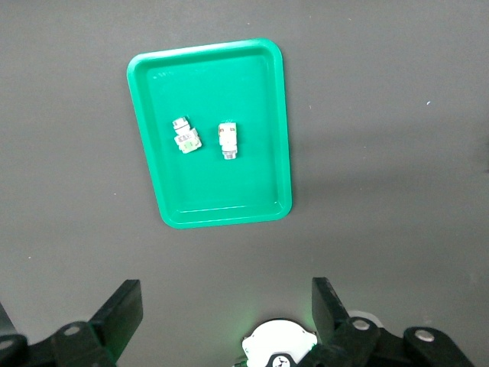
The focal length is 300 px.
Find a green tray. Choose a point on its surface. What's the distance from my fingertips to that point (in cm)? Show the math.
Where the fingertips would meet: at (228, 298), depth ≈ 16.4 cm
Green tray: at (212, 84), depth ≈ 52.8 cm
Ahead = object depth − fingertip depth = 52.8 − 16.4 = 36.4 cm
Right of the fingertips ≈ -5.0 cm
Down from the fingertips ≈ -24.5 cm
Distance = √(ahead² + right² + down²) = √(36.4² + (-5.0)² + (-24.5)²) = 44.2 cm
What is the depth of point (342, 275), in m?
0.674
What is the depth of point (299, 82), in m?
0.523
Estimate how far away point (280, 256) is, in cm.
65.9
